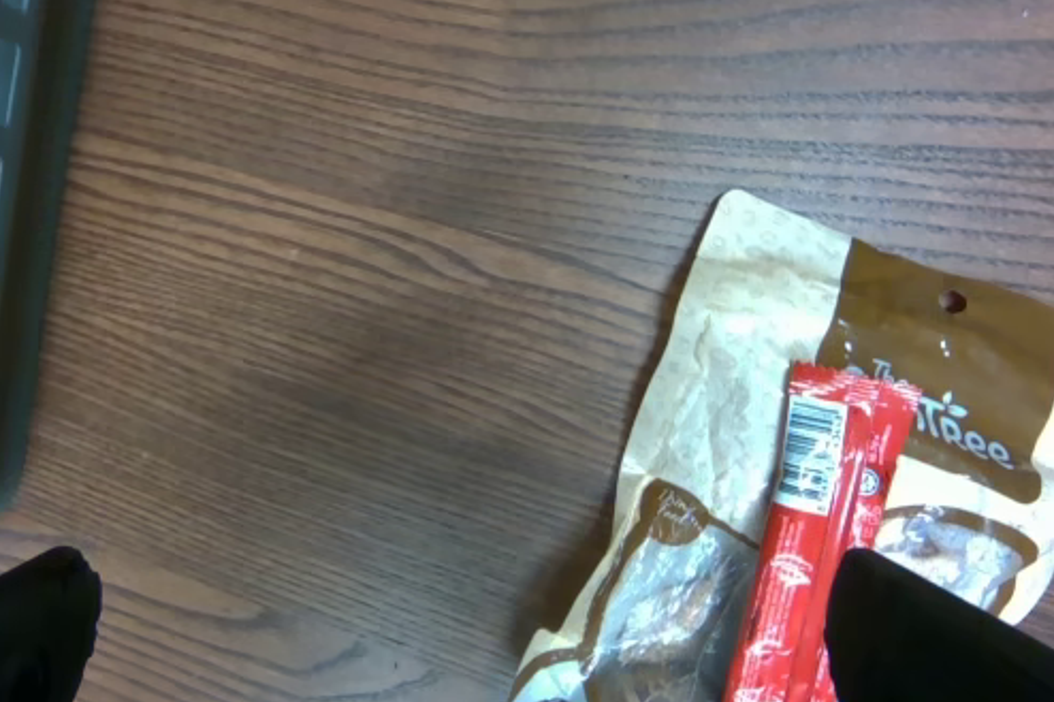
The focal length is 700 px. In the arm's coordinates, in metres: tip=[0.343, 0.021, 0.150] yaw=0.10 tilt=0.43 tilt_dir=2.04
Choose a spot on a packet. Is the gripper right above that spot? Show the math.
Packet: at (1010, 479)
Spot straight below the gripper: (520, 413)
Offset right in the image ≈ 0.148 m
Offset up in the image ≈ -0.011 m
Image right, in the arm's axes = (cos(yaw), sin(yaw)) = (cos(0.10), sin(0.10)) = (0.995, 0.100)
Image up, in the arm's axes = (-sin(yaw), cos(yaw)) = (-0.100, 0.995)
Move = offset right * image right + offset up * image up = 0.148 * (0.995, 0.100) + (-0.011) * (-0.100, 0.995) = (0.148, 0.004) m
Target = tip + move = (0.343, 0.021) + (0.148, 0.004) = (0.491, 0.025) m
Distance to move = sqrt(0.148^2 + 0.004^2) = 0.148 m
Lined up (within 0.02 m)? 0.148 >= 0.02, so no
